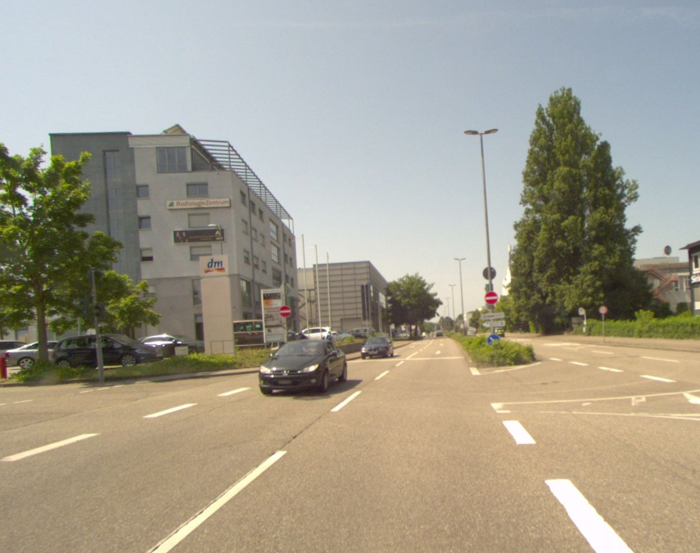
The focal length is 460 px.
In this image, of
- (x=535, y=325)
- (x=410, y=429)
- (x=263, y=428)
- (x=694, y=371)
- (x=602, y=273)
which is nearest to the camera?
(x=410, y=429)

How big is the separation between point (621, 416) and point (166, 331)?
4306 centimetres

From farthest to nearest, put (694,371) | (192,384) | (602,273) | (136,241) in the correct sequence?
(602,273) > (136,241) > (192,384) > (694,371)

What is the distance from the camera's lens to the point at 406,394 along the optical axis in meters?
11.6

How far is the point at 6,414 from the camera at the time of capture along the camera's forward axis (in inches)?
462

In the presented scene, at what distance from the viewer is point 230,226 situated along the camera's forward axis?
1798 inches

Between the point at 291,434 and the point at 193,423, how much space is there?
2.50m

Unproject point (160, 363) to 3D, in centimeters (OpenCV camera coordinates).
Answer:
(-763, 375, 2069)

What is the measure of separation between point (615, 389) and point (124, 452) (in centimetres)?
1051

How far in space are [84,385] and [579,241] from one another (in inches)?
2025

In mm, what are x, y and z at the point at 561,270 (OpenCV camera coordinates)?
(26727, -885, 54946)

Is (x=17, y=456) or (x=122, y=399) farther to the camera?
(x=122, y=399)

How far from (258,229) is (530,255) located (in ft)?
110

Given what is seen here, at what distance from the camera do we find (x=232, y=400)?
485 inches

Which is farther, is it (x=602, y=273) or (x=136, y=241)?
(x=602, y=273)

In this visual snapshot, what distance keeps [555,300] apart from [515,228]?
11.7 m

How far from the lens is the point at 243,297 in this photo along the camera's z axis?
4570 centimetres

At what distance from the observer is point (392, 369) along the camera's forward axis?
759 inches

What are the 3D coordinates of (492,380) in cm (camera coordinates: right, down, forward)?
(455, 328, 1387)

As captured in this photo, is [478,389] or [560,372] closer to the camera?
[478,389]

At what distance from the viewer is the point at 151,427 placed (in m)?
9.13

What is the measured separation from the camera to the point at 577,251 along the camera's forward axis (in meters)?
55.1

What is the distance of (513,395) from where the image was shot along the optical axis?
1055 cm
